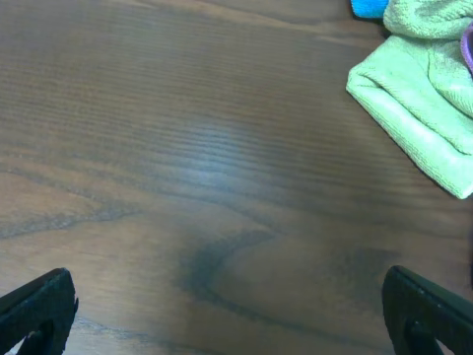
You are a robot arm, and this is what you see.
Estimate the camera's range to the green cloth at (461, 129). No need to be exact.
~8 inches.
Exercise: find the lateral displacement from the fingertips to the green cloth. No need to be exact.
6 inches right.
